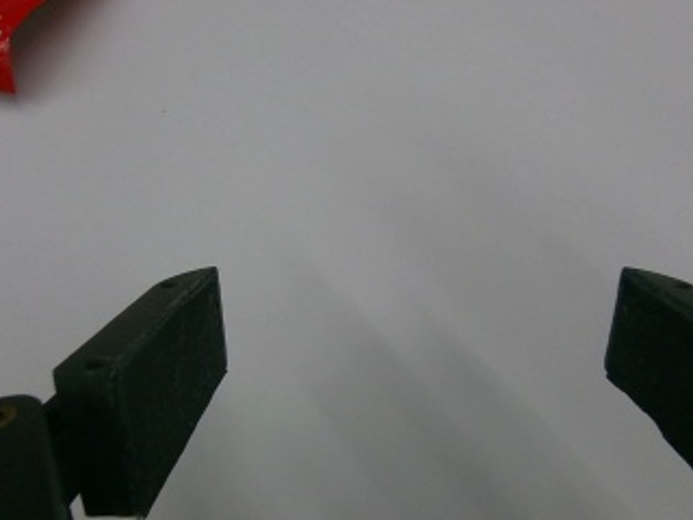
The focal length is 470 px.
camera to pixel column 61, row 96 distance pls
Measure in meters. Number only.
0.177
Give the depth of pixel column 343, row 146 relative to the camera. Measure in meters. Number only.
0.174
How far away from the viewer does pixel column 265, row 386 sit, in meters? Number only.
0.132
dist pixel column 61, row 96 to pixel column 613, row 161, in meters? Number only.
0.211
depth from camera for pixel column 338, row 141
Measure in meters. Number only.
0.175
